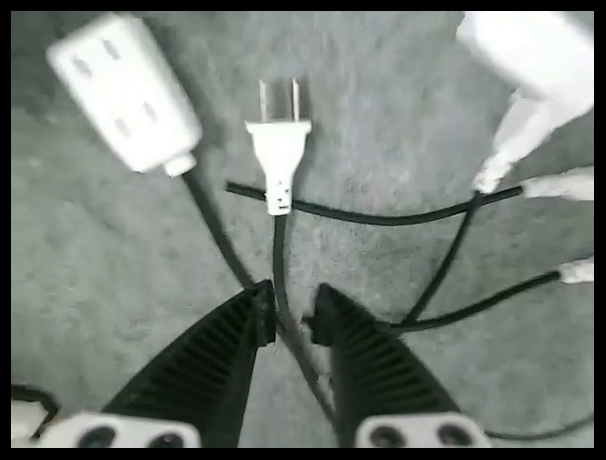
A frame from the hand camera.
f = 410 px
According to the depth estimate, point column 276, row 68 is 16 cm from the camera.
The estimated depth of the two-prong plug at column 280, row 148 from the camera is 16 cm.
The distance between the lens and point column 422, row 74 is 16 cm.
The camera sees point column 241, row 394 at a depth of 10 cm.
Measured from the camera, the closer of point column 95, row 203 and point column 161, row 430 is point column 161, row 430.
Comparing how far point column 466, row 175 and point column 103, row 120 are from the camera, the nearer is point column 103, row 120.
